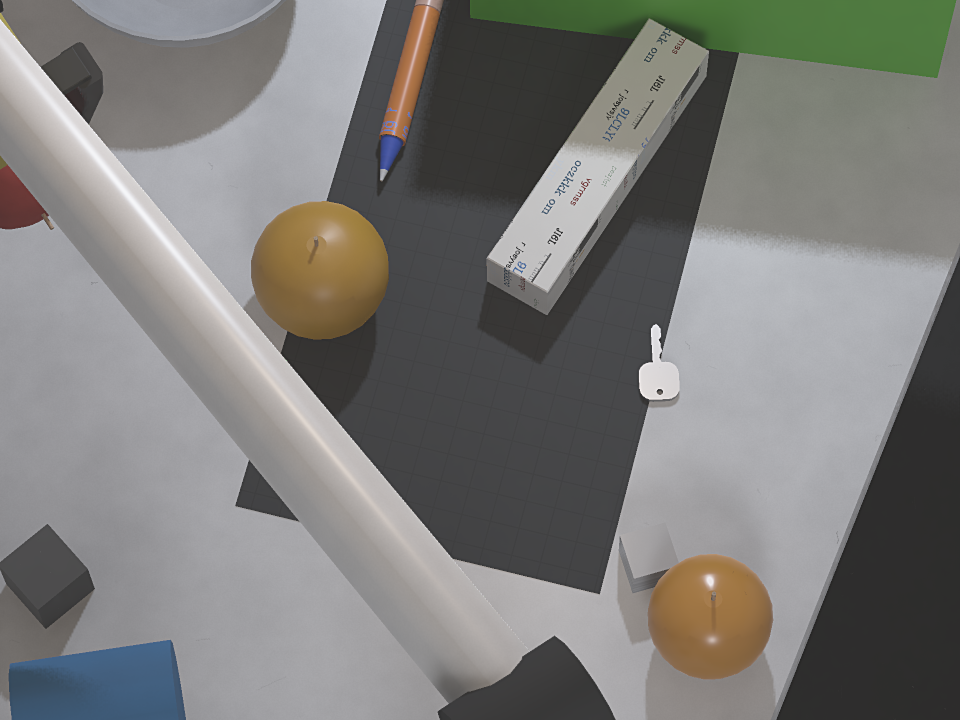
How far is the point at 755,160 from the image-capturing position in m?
2.26

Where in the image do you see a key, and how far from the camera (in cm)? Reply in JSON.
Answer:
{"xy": [658, 374], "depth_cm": 219.9}

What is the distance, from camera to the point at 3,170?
6.605 feet

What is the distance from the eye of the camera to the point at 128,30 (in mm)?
2221

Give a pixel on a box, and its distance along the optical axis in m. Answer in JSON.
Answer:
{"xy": [597, 166], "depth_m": 2.214}

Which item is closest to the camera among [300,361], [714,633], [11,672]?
[11,672]

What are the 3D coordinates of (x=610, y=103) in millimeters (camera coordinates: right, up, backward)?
(81, 160, -2230)

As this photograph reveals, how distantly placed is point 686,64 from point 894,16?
0.436 ft

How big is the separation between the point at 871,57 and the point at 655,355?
0.24 metres

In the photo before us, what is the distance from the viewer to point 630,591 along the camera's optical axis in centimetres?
215.2

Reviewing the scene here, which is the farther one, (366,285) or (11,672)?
(366,285)

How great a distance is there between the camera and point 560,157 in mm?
2216

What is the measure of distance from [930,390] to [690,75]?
0.80 metres

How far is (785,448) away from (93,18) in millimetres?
506

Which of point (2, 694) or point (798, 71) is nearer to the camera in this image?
point (2, 694)

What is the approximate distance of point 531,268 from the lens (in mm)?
2189

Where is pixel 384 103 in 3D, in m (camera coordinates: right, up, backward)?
(-0.061, 0.163, -2.273)

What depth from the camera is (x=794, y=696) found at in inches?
113.19

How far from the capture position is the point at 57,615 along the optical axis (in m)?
2.14
